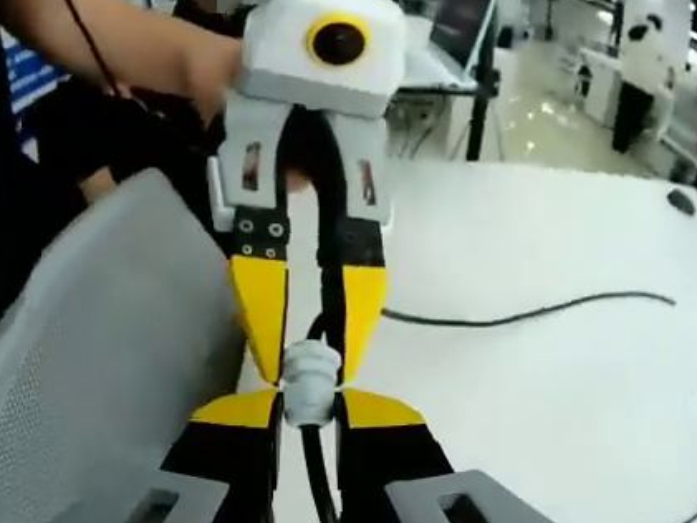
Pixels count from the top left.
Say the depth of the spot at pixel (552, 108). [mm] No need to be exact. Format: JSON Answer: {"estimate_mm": 3256}
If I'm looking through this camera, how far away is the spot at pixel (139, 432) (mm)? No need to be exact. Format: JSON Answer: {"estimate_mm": 227}
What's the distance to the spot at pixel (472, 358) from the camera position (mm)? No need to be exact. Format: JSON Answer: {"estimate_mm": 332}
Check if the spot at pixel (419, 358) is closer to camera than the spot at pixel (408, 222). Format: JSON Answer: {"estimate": true}
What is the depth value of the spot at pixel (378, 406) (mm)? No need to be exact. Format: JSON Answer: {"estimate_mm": 99}
